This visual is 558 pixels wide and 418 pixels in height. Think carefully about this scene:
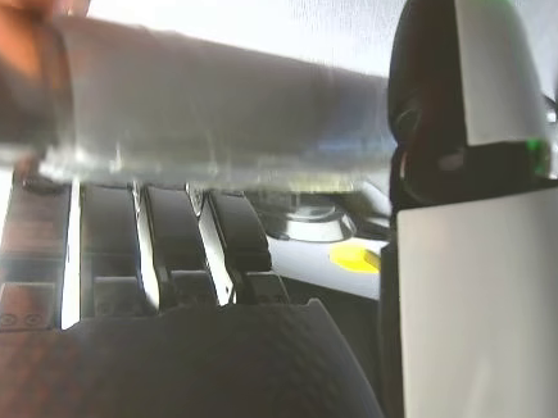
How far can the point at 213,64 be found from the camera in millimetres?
84

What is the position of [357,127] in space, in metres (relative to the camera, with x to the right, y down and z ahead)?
(0.019, -0.020, 0.103)

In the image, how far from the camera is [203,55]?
83 mm

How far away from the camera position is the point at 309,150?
94mm

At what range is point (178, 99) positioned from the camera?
0.08 metres

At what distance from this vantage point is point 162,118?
75 millimetres

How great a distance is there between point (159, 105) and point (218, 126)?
0.01m

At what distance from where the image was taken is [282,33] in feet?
0.67

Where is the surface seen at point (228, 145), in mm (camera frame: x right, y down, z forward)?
(-10, -12, 82)

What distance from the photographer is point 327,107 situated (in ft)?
0.32

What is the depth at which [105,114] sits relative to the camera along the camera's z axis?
0.225 ft

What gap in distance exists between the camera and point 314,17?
189 millimetres

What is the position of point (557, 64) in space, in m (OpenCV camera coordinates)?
(0.115, -0.060, 0.175)

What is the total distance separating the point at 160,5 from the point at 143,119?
0.16m
